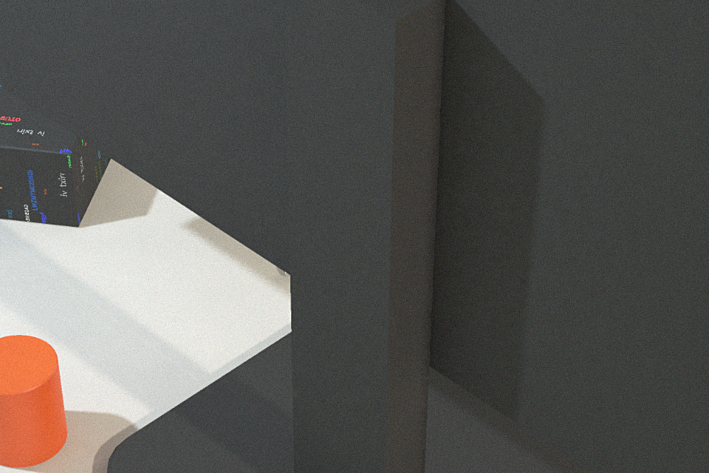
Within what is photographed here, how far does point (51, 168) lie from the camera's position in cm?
94.0

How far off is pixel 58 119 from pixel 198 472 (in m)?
0.18

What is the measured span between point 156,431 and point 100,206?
193 millimetres

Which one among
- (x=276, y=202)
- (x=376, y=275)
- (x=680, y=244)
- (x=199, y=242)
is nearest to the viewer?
(x=680, y=244)

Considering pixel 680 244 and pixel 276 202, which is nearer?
pixel 680 244

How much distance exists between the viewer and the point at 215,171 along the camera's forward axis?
0.77 m

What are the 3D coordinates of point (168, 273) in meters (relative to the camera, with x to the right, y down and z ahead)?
(-0.098, 0.020, 0.932)

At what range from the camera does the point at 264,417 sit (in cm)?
83.3

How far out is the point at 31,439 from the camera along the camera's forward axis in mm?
810

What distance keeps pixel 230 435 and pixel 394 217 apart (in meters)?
0.21

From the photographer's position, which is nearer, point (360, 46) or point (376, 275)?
point (360, 46)

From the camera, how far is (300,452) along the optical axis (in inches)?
30.47

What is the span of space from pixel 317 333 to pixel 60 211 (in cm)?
28.2

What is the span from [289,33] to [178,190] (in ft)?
0.58

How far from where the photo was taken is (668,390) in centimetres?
62.2

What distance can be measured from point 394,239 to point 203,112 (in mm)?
140

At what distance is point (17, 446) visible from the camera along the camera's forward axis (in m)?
0.81

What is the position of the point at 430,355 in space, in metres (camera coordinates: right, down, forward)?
(0.031, 0.048, 0.717)

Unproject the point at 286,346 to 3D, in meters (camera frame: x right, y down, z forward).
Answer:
(-0.034, 0.054, 0.873)

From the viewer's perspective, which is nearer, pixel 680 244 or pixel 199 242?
pixel 680 244

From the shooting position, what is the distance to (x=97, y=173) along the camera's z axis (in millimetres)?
986

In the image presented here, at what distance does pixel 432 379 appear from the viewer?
33.64 inches

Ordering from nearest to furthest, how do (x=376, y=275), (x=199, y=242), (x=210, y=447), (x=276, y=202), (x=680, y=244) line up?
(x=680, y=244) < (x=376, y=275) < (x=276, y=202) < (x=210, y=447) < (x=199, y=242)
